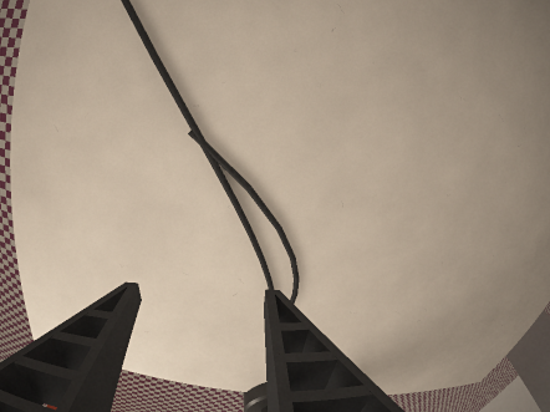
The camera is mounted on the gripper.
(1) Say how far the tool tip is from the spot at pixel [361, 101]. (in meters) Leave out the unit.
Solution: 0.159
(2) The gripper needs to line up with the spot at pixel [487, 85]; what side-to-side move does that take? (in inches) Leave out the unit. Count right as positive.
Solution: +8.0
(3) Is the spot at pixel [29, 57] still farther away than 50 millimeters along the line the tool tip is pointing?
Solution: yes
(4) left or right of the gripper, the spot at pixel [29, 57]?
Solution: left
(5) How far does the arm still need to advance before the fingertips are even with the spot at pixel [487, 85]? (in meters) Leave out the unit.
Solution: 0.130
